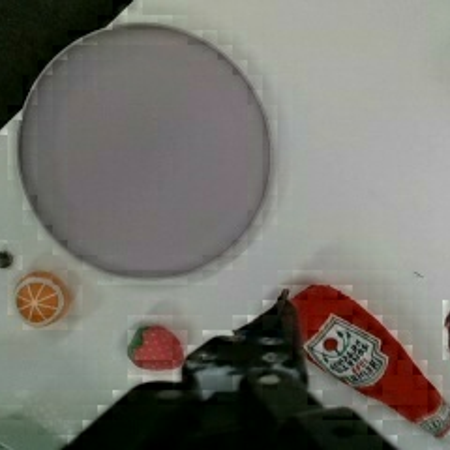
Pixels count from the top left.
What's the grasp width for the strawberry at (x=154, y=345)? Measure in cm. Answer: ~5.4 centimeters
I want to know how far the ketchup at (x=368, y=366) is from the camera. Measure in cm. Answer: ~56.5 centimeters
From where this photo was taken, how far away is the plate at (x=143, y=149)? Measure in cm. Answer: ~53.8 centimeters
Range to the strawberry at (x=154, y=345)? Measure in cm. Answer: ~57.5 centimeters
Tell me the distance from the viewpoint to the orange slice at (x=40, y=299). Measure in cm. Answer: ~57.0 centimeters
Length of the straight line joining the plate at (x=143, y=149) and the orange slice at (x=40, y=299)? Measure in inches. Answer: ~7.2 inches
